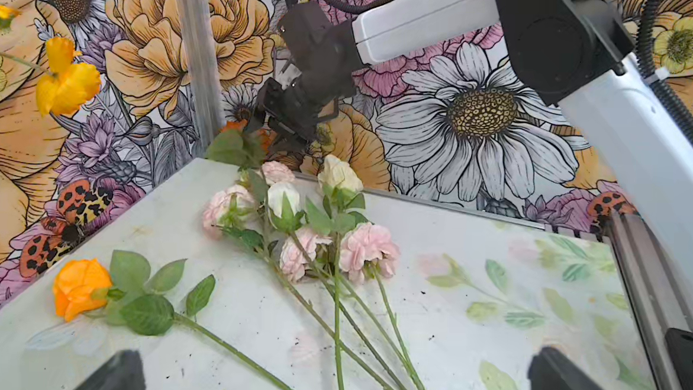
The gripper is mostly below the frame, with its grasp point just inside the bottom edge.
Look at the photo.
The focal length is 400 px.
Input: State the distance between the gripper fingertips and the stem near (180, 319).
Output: ~41.4 cm
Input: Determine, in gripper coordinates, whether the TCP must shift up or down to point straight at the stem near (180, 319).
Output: down
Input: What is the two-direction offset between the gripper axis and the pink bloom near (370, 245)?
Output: 3.7 cm to the right, then 22.7 cm down
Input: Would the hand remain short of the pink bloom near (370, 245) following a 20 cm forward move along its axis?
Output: yes
